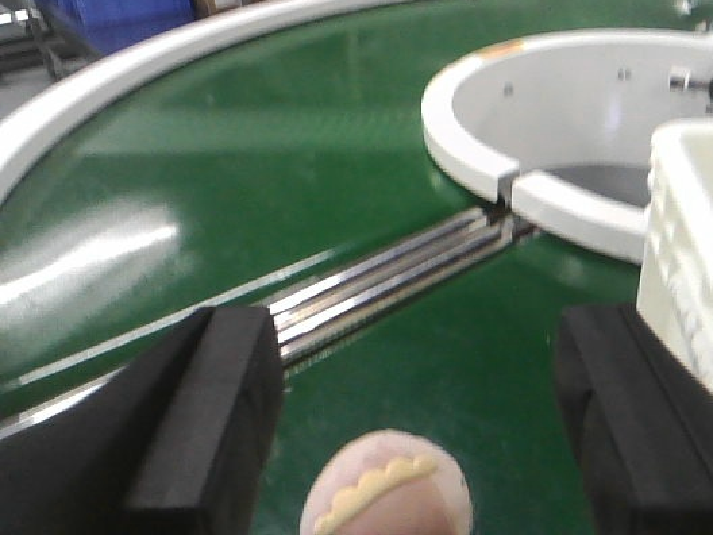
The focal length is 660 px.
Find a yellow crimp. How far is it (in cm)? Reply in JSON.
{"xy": [353, 500], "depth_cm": 33.9}
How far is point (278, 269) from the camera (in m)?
0.64
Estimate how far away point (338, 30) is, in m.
1.32
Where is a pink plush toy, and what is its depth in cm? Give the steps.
Location: (392, 484)
Opposite edges: (315, 482), (465, 482)
Size in the image = 465 - 315 = 150 px
Actual size ≈ 8.2 cm
Depth = focal length * actual size / size in the image = 660 * 8.2 / 150 = 36.1 cm
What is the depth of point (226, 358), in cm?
10.5
